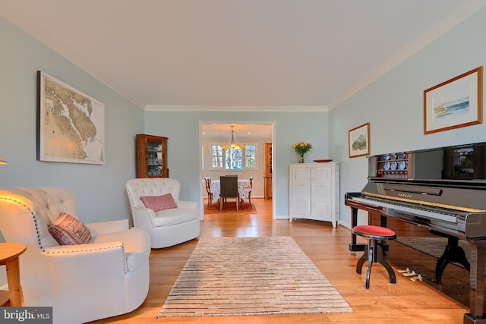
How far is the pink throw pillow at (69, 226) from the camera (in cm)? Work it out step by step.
Endpoints: (48, 230), (90, 230)
Physical size ≈ 32.3 cm
Apparent size = 90 − 48 = 42 px
Focal length ≈ 220 px
Distance = focal length × physical size / apparent size = 220 × 32.3 / 42 = 169.2 cm
